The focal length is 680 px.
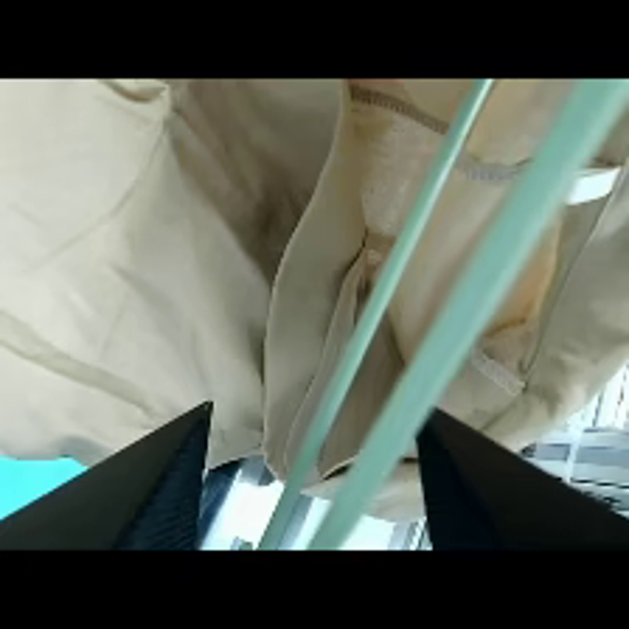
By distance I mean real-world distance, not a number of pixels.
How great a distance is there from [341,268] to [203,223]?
0.085 m

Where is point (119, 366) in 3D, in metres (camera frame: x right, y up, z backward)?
(-0.077, -0.018, -0.297)

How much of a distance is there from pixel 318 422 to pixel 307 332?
4.7cm

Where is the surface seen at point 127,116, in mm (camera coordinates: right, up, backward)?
(-77, 97, -312)

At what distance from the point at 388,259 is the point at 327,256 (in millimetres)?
35

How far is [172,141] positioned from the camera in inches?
12.60

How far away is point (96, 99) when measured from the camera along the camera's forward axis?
0.306 m

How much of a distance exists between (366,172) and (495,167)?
0.241ft

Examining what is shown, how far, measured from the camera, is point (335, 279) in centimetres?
36.5

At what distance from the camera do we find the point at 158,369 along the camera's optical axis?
0.305m

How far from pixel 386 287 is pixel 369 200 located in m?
0.053

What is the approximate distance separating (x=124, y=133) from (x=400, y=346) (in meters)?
0.184

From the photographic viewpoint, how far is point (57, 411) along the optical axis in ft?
0.928

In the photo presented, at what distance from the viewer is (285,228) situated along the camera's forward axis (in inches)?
14.25

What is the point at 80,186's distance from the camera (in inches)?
11.69

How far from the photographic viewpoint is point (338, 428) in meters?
0.352

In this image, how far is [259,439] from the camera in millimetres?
339

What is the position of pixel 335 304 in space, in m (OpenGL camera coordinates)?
(0.022, 0.011, -0.363)
